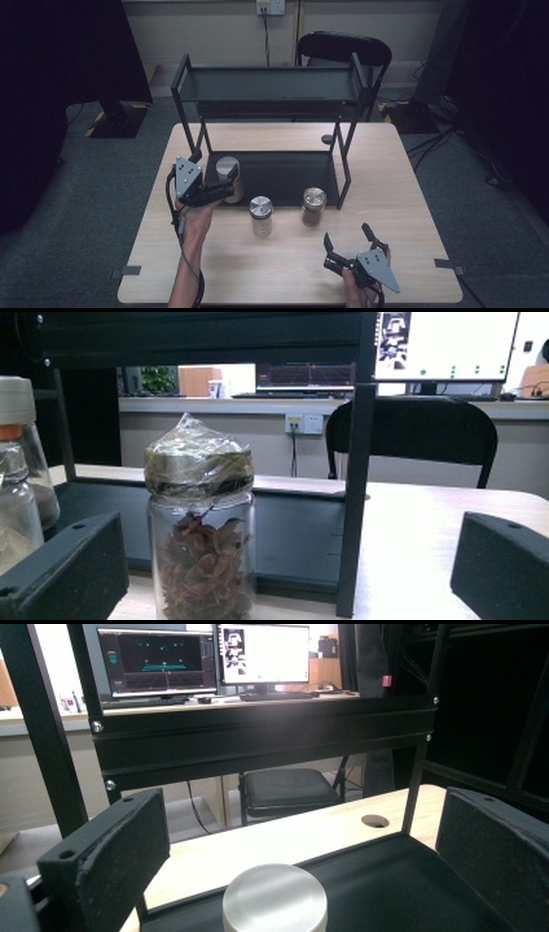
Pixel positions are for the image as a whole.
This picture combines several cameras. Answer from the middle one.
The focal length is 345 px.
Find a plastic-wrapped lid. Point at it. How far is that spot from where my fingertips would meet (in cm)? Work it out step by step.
Where the fingertips would meet: pixel (285, 523), depth ≈ 11.2 cm
Plastic-wrapped lid: pixel (198, 466), depth ≈ 18.4 cm
Forward = object depth − fingertip depth = 18.4 − 11.2 = 7.2 cm
Right of the fingertips ≈ -4.1 cm
Down from the fingertips ≈ -2.6 cm
Straight-line distance = √(forward² + right² + down²) = √(7.2² + (-4.1)² + (-2.6)²) = 8.7 cm
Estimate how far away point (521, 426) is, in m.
1.530
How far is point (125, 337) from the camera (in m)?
0.458
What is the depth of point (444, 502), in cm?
51.5
